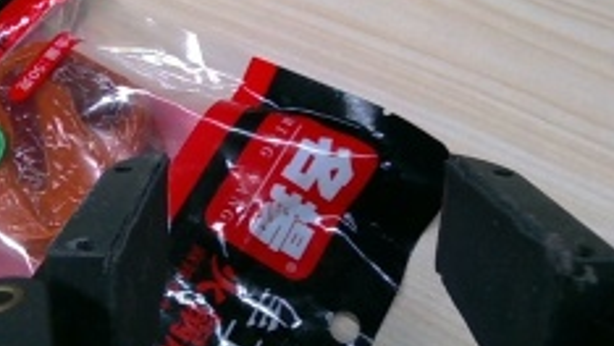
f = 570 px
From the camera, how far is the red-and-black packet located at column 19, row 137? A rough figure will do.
It's 14 centimeters away.

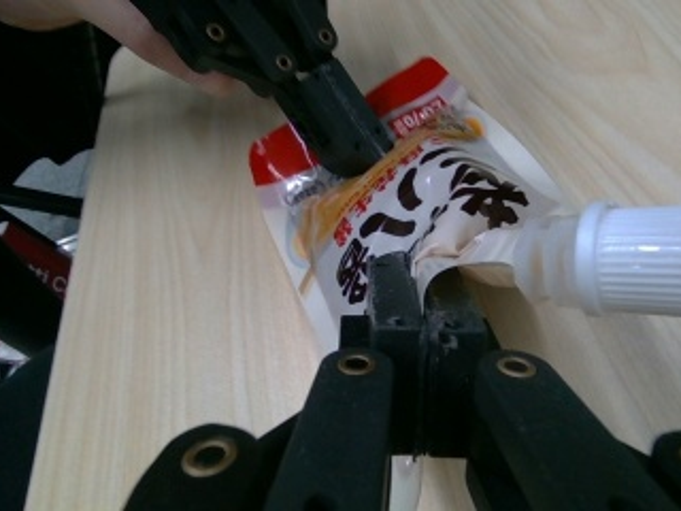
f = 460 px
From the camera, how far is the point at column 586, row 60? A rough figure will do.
It's 18 centimeters away.

